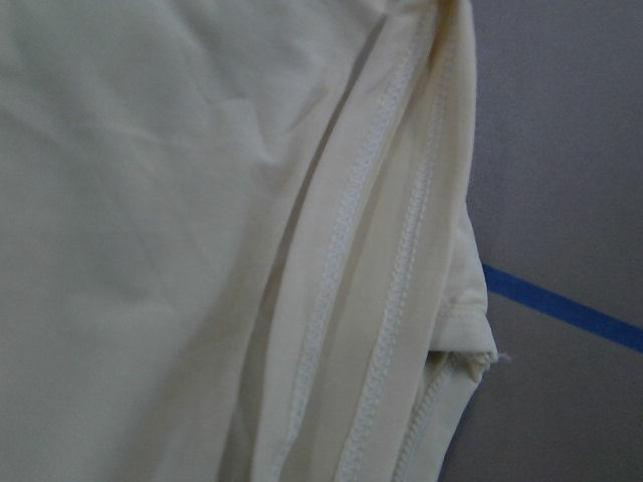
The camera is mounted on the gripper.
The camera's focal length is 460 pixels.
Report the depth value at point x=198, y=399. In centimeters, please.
15.3 cm or so.

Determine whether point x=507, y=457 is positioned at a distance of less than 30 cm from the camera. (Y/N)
Y

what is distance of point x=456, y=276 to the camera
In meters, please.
0.179 m from the camera.

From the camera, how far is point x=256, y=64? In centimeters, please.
About 18.2 cm from the camera.

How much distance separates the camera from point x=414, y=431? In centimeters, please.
About 17.0 cm.

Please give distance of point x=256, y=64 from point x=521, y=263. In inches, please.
Around 5.3 in, point to point.

